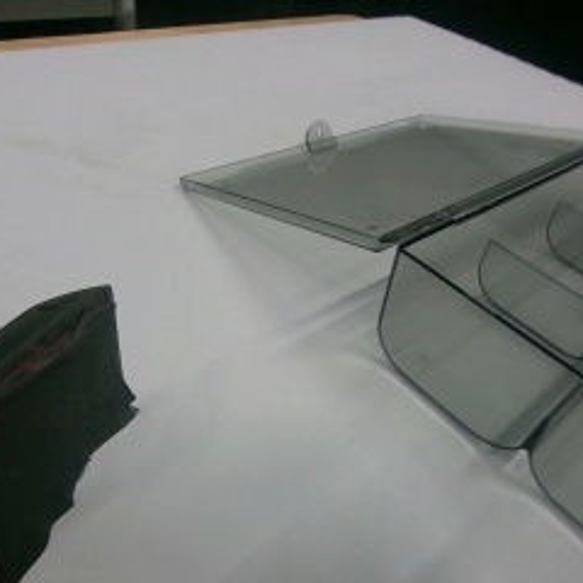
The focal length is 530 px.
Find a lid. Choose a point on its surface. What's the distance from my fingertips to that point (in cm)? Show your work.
Where the fingertips would meet: at (370, 327), depth ≈ 11.4 cm
Lid: at (372, 185), depth ≈ 27.5 cm
Ahead = object depth − fingertip depth = 27.5 − 11.4 = 16.1 cm
Right of the fingertips ≈ 1.5 cm
Down from the fingertips ≈ -6.3 cm
Distance = √(ahead² + right² + down²) = √(16.1² + 1.5² + (-6.3)²) = 17.4 cm
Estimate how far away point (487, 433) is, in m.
0.160
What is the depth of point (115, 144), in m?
0.269
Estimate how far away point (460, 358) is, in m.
0.156
